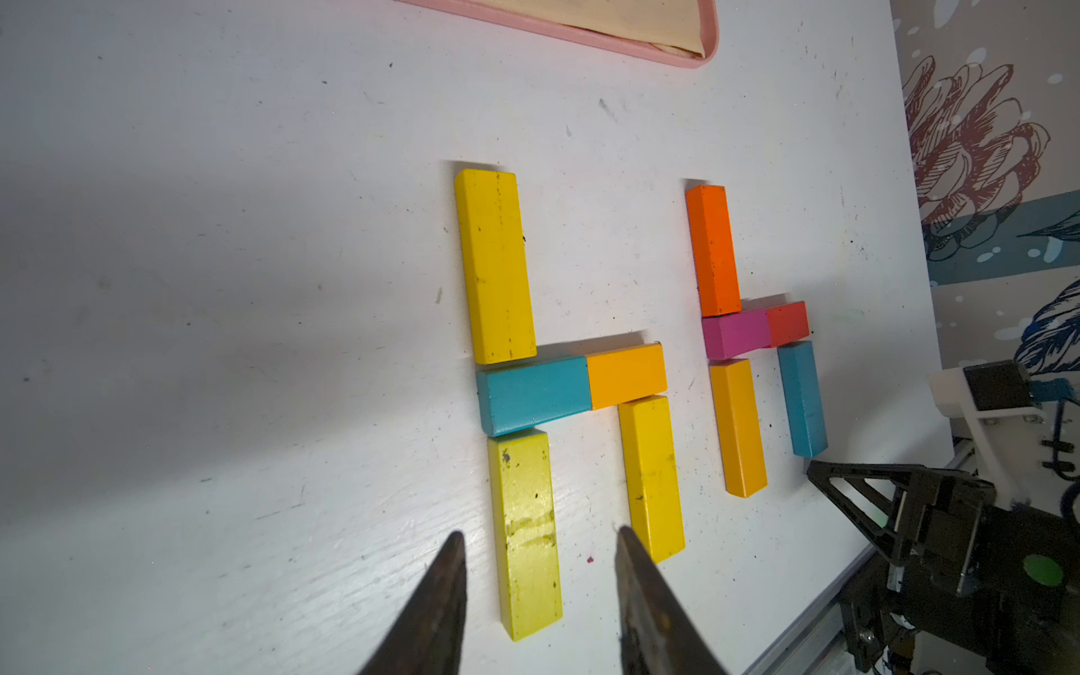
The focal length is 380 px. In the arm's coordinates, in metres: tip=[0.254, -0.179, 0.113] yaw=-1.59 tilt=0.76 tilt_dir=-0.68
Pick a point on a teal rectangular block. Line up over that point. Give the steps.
Teal rectangular block: pixel (526, 395)
Where the gripper would land: (431, 464)
Error right in the picture ≈ 0.042 m
Error up in the picture ≈ 0.030 m
Picture right, in the arm's axes = (cos(yaw), sin(yaw)) = (cos(-1.59), sin(-1.59)) = (-0.019, -1.000)
Picture up, in the arm's axes = (-sin(yaw), cos(yaw)) = (1.000, -0.019)
Move = error right · picture right + error up · picture up = 0.042 · (-0.019, -1.000) + 0.030 · (1.000, -0.019) = (0.029, -0.043) m
New position = tip + move = (0.254, -0.179) + (0.029, -0.043) = (0.283, -0.222) m
Distance to move = √(0.029² + (-0.043)²) = 0.052 m
Lined up before the move (within 0.02 m)? 0.052 ≥ 0.02, so no
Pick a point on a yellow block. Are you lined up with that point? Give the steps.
Yellow block: pixel (526, 549)
Where the gripper would land: (431, 464)
Error right in the picture ≈ 0.045 m
Error up in the picture ≈ -0.041 m
Picture right, in the arm's axes = (cos(yaw), sin(yaw)) = (cos(-1.59), sin(-1.59)) = (-0.019, -1.000)
Picture up, in the arm's axes = (-sin(yaw), cos(yaw)) = (1.000, -0.019)
Move = error right · picture right + error up · picture up = 0.045 · (-0.019, -1.000) + (-0.041) · (1.000, -0.019) = (-0.042, -0.044) m
New position = tip + move = (0.254, -0.179) + (-0.042, -0.044) = (0.212, -0.223) m
Distance to move = √((-0.042)² + (-0.044)²) = 0.061 m
Lined up (within 0.02 m)? 0.061 ≥ 0.02, so no
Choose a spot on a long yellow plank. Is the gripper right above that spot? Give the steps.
Long yellow plank: pixel (643, 415)
Where the gripper would land: (431, 464)
Error right in the picture ≈ 0.123 m
Error up in the picture ≈ 0.016 m
Picture right, in the arm's axes = (cos(yaw), sin(yaw)) = (cos(-1.59), sin(-1.59)) = (-0.019, -1.000)
Picture up, in the arm's axes = (-sin(yaw), cos(yaw)) = (1.000, -0.019)
Move = error right · picture right + error up · picture up = 0.123 · (-0.019, -1.000) + 0.016 · (1.000, -0.019) = (0.014, -0.123) m
New position = tip + move = (0.254, -0.179) + (0.014, -0.123) = (0.268, -0.302) m
Distance to move = √(0.014² + (-0.123)²) = 0.124 m
Lined up (within 0.02 m)? 0.124 ≥ 0.02, so no
